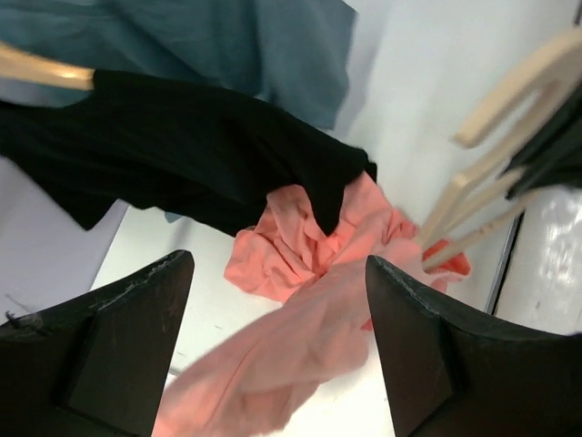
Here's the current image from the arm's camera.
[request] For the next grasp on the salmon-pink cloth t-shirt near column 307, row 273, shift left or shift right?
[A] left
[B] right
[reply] B
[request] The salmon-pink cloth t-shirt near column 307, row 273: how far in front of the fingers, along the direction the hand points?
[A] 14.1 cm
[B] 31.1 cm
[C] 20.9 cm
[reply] C
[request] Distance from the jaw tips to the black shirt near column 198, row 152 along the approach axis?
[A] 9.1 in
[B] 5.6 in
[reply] A
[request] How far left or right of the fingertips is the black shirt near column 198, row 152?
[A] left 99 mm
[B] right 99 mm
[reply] A
